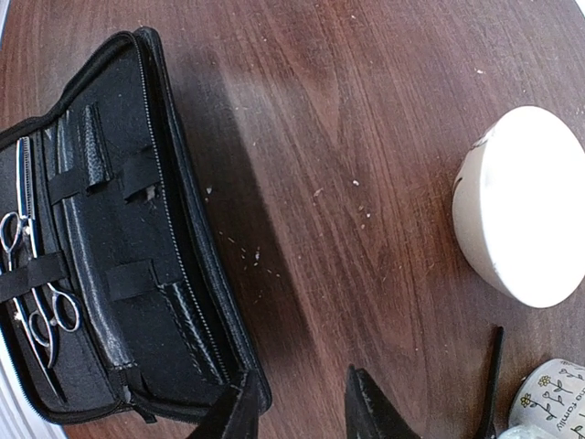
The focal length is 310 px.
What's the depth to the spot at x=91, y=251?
The spot at x=91, y=251 sits about 6.5 inches away.
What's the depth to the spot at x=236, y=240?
The spot at x=236, y=240 sits about 7.2 inches away.
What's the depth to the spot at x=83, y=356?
The spot at x=83, y=356 sits about 6.3 inches away.
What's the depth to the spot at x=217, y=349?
The spot at x=217, y=349 sits about 4.8 inches away.
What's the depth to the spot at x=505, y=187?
The spot at x=505, y=187 sits about 5.1 inches away.
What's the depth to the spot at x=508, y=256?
The spot at x=508, y=256 sits about 5.1 inches away.
